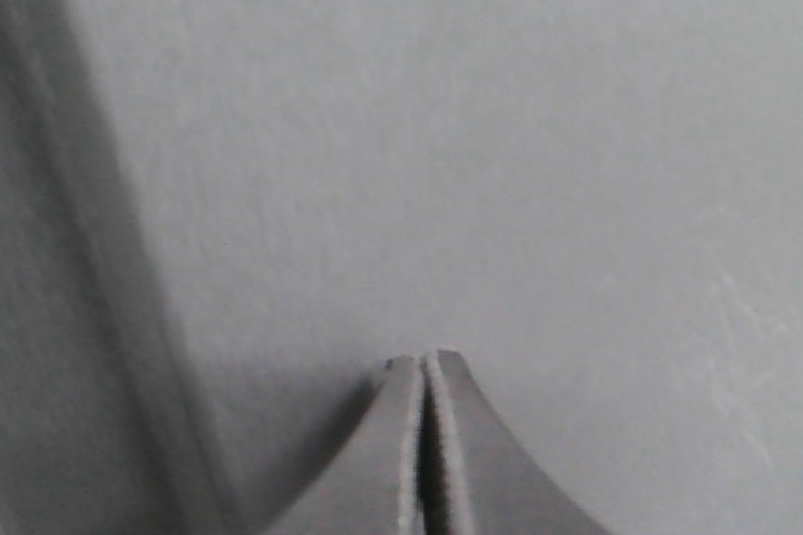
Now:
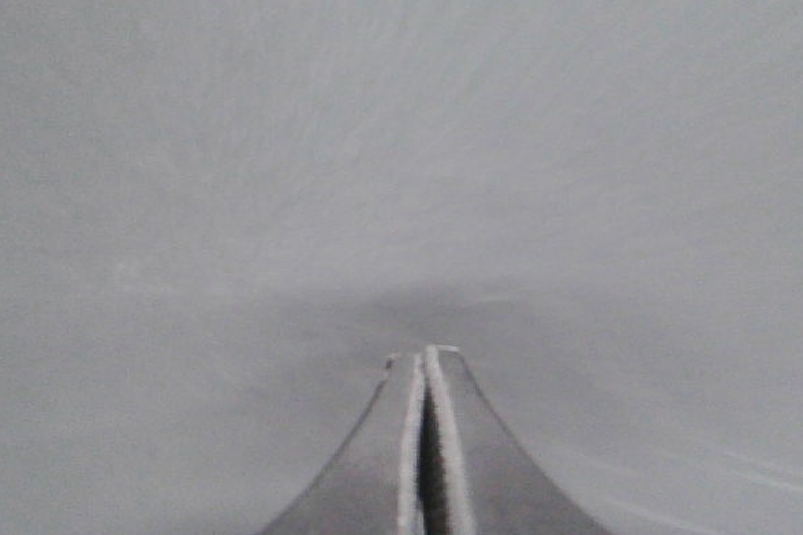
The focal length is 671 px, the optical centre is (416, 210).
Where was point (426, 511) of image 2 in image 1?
on the gripper
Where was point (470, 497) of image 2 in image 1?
on the gripper
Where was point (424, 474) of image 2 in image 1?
on the gripper
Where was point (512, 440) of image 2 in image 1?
on the gripper
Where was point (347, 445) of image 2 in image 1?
on the gripper
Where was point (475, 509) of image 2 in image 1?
on the gripper
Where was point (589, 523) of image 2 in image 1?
on the gripper
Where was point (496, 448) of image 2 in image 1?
on the gripper
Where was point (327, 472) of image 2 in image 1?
on the gripper
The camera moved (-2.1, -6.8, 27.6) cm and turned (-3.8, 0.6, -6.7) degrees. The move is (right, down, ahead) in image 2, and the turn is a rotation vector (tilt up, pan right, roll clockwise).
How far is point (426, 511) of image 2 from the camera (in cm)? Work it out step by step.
Same point in image 1: it moves with the camera, so can't triangulate
Depth by eye ≈ 8.9 cm
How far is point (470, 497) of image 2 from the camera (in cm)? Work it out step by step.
Same point in image 1: it moves with the camera, so can't triangulate
Depth by eye ≈ 7.0 cm
